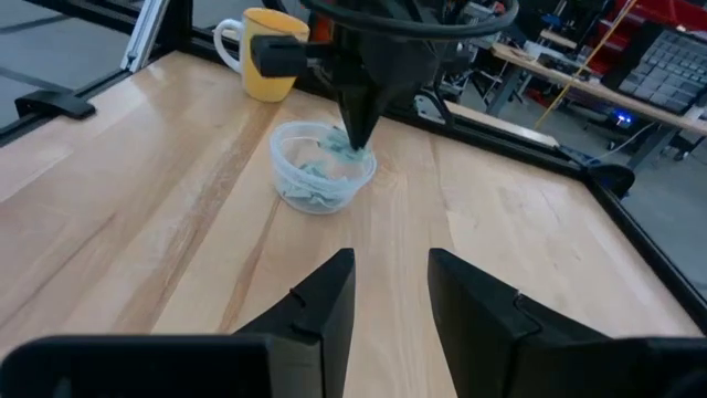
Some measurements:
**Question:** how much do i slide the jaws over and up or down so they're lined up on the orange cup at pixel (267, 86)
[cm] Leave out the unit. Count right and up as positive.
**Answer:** -13.1, 3.2

